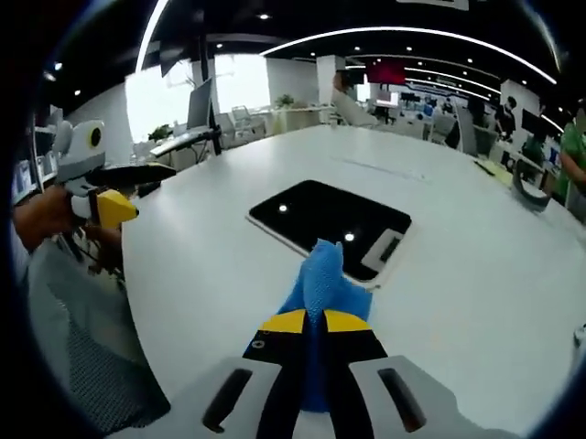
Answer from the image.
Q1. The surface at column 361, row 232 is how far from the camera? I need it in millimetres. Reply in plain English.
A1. The distance from the camera to the surface at column 361, row 232 is 257 mm.

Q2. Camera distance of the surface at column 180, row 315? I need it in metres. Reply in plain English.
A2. The surface at column 180, row 315 has a depth from the camera of 0.170 m.

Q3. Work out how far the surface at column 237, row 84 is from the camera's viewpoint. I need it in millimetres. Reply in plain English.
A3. The depth of the surface at column 237, row 84 is 3725 mm.

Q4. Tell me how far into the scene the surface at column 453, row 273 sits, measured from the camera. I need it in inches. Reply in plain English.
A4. Looking through the camera, the surface at column 453, row 273 is about 7.3 in away.

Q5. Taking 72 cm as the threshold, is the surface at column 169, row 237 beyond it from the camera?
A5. nope

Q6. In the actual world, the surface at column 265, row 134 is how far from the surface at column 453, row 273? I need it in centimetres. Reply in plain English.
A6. A straight line from the surface at column 265, row 134 to the surface at column 453, row 273 would be 432.2 cm long.

